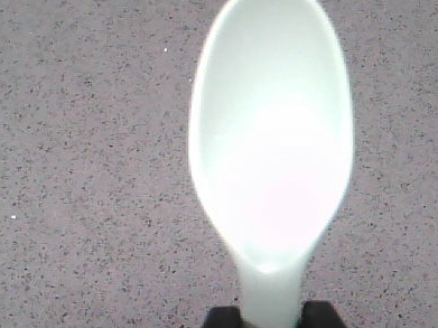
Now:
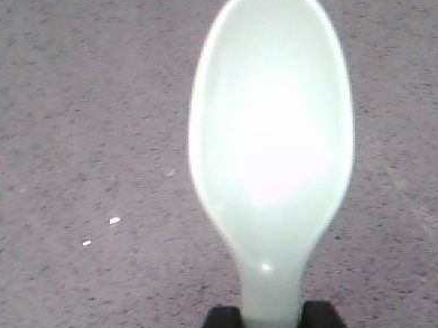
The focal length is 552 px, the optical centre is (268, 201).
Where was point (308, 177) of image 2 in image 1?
moved
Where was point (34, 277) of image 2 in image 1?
[432, 217]
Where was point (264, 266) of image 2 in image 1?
moved
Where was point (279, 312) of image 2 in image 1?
moved
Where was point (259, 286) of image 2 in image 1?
moved
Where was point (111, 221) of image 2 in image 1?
out of view
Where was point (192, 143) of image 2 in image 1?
moved
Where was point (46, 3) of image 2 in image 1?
out of view
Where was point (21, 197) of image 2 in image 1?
[430, 147]
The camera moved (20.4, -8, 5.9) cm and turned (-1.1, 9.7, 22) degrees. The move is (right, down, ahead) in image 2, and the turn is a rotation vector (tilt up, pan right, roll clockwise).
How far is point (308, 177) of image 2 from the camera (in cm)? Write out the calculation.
Same point in image 1: it moved, so can't triangulate
Depth ≈ 11.1 cm
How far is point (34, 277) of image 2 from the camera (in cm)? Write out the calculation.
Same point in image 1: (432, 217)
Lens distortion: small
Corrected for the turn = (432, 217) rotated by (1.1, -9.7, -22) degrees = (329, 163)
Disparity in x = 329 - 34 = 295 px
Pixels from centre = 329 - 268 = 61 px
Depth = (focal length · move right - pixels from centre · move ahead) / disparity = (552 · 20.4 - 61 · 5.9) / 295 = (11260.8 - 359.9) / 295 = 10900.9 / 295 = 37.0 cm
